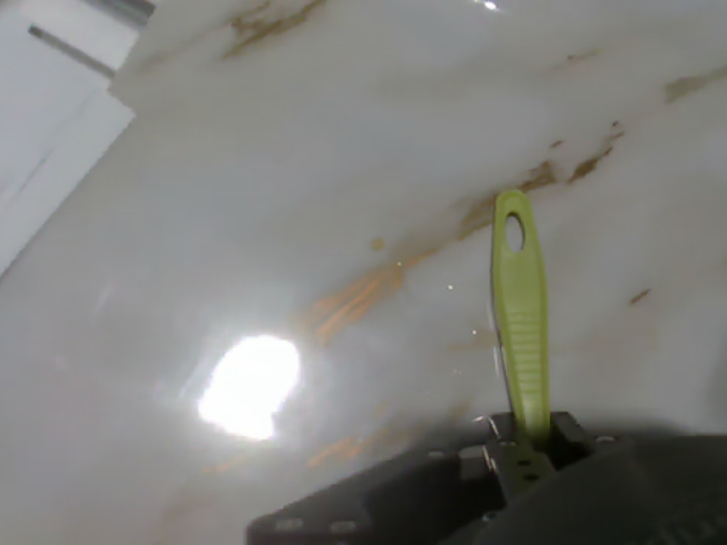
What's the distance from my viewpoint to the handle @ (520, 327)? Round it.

Its depth is about 21 centimetres.

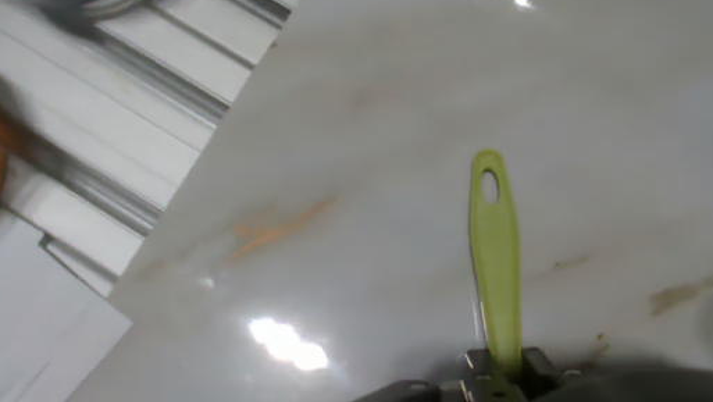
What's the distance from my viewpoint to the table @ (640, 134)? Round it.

Its depth is about 23 centimetres.

